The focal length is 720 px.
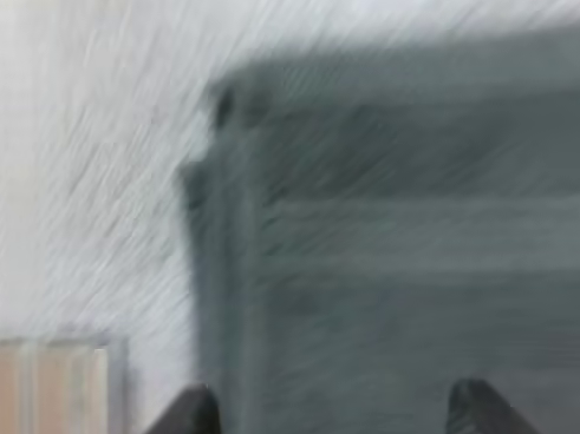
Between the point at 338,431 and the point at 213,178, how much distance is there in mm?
93

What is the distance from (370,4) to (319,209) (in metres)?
0.07

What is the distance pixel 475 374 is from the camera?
0.23m

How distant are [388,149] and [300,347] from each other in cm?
7.1

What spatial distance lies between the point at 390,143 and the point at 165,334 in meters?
0.10

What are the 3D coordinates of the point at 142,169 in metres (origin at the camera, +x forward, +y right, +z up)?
(0.240, -0.049, 0.016)

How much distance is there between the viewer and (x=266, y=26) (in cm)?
22.8

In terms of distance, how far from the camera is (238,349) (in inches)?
9.46

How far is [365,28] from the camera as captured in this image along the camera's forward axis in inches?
8.81

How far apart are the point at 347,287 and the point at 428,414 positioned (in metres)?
0.05

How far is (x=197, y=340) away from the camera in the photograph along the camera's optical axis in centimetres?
24.6

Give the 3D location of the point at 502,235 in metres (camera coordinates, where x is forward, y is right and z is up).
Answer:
(0.231, 0.068, -0.006)

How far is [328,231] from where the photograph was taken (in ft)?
0.76

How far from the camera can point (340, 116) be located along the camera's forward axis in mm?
228

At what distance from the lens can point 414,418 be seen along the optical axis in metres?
0.23

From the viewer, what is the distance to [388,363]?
234 mm

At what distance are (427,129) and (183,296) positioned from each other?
0.10 metres

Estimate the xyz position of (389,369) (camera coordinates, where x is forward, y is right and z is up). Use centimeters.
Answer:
(23.4, 3.2, -5.0)
